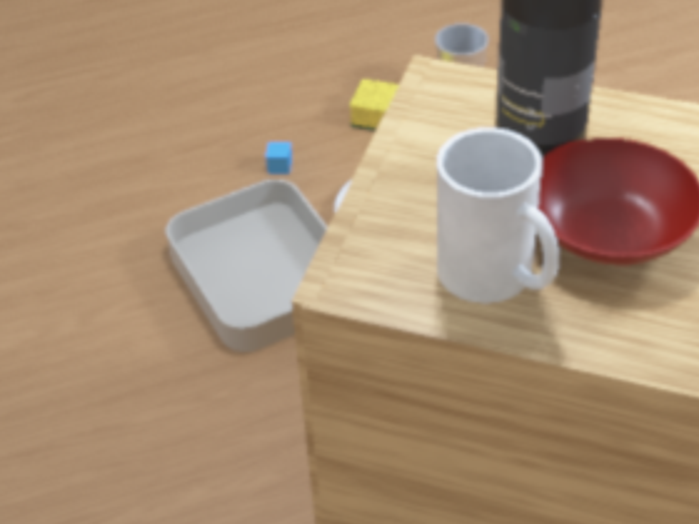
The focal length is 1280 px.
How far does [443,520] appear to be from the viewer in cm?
109.6

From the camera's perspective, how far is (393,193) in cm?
104.2

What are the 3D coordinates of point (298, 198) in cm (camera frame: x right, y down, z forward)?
(-6.1, -7.5, 151.9)

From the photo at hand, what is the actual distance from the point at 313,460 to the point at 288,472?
0.18 meters

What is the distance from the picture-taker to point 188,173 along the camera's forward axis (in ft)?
5.27

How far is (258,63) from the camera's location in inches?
69.29

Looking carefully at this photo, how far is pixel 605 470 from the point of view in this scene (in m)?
0.97

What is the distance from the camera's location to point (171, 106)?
170.2 cm

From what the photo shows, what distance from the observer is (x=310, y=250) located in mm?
1496

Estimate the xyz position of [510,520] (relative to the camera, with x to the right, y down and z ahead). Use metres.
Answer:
(0.133, 0.214, 1.063)

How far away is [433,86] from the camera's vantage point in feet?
3.74

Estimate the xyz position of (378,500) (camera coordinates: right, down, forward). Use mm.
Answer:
(25, 206, 1107)

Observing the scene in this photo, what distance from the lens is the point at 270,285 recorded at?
4.785 feet
